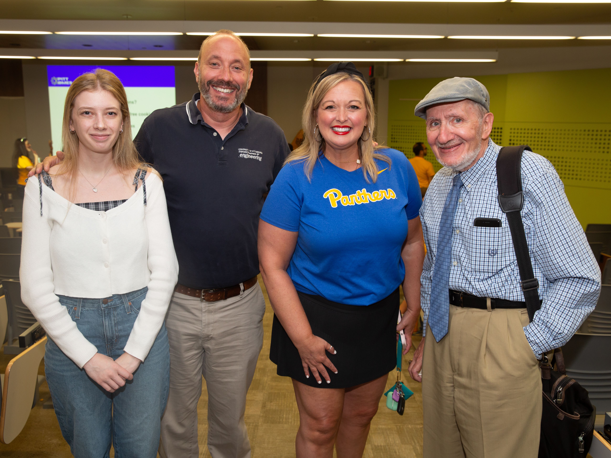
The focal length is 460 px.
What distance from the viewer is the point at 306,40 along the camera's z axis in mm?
10844

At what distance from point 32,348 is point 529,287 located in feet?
6.79

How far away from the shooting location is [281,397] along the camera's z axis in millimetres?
3271

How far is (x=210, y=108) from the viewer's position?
6.34 feet

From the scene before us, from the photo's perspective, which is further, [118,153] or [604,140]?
[604,140]

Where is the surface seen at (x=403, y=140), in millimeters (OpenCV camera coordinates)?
(2576, -2327, 12097)

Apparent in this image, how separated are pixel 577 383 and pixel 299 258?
103cm

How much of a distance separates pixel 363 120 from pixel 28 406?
2.02m

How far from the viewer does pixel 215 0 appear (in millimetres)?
7611

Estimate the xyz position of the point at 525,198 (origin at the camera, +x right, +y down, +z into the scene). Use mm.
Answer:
(696, -97, 1460)

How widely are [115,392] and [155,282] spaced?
1.34 feet

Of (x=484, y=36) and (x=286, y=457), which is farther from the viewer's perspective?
(x=484, y=36)

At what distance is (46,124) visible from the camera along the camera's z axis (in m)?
12.1

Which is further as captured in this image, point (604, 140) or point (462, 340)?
point (604, 140)

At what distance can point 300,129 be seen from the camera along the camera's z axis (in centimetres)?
1256

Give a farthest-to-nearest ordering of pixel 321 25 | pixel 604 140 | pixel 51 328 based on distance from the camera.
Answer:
pixel 604 140 > pixel 321 25 > pixel 51 328

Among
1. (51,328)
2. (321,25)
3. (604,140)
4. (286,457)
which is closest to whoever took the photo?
(51,328)

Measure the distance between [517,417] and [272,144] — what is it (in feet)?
4.67

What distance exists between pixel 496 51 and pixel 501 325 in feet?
25.4

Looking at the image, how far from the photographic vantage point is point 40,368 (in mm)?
3574

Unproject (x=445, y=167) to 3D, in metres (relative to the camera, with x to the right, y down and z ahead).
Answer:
(0.52, -0.23, 1.70)

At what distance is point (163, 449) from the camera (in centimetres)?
205

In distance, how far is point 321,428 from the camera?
1.77m
